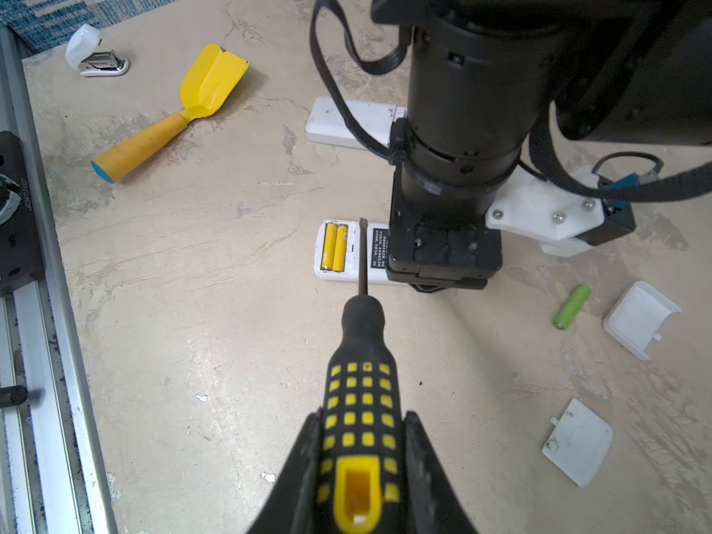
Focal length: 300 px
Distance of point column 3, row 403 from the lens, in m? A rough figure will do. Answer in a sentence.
From where the picture was taken, point column 3, row 403 is about 0.24 m away.
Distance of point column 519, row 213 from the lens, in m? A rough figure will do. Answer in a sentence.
From where the picture was taken, point column 519, row 213 is about 0.17 m away.
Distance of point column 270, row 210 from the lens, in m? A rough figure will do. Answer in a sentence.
From where the picture was taken, point column 270, row 210 is about 0.31 m away.
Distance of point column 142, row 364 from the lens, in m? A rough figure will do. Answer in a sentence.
From where the picture was taken, point column 142, row 364 is about 0.26 m away.
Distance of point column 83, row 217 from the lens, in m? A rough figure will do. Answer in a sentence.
From where the picture was taken, point column 83, row 217 is about 0.32 m away.
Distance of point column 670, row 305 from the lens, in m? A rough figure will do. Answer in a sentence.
From where the picture was taken, point column 670, row 305 is about 0.25 m away.
